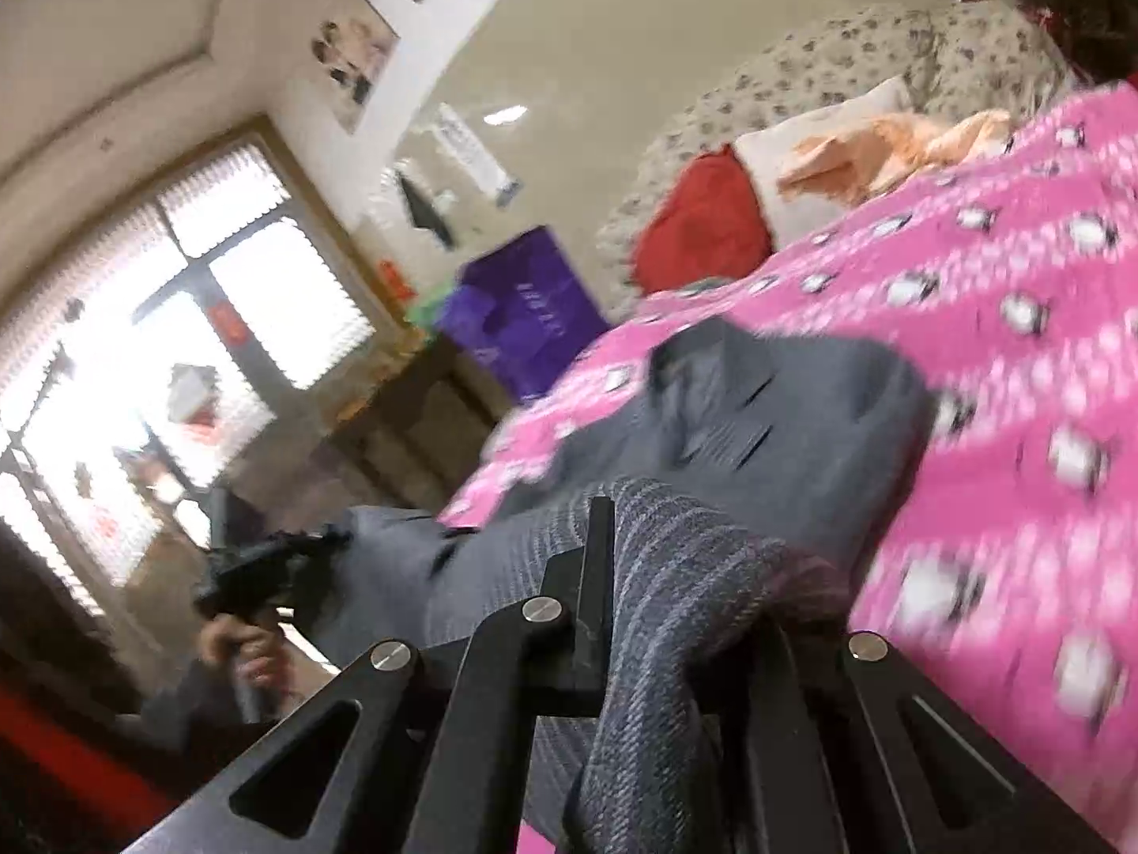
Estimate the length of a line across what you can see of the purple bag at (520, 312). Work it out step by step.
Actual size ~ 29.7 cm
Endpoints: (476, 359), (567, 265)
Size in pixels = sqrt((567 - 476)**2 + (359 - 265)**2) = 131 px
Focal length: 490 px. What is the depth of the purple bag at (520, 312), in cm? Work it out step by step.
Distance = focal length * actual size / size in pixels = 490 * 29.7 / 131 = 111.1 cm
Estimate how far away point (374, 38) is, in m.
1.613
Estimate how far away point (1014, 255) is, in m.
0.296
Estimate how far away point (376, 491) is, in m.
2.506
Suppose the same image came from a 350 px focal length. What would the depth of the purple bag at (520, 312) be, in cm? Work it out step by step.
Distance = focal length * actual size / size in pixels = 350 * 29.7 / 131 = 79.4 cm
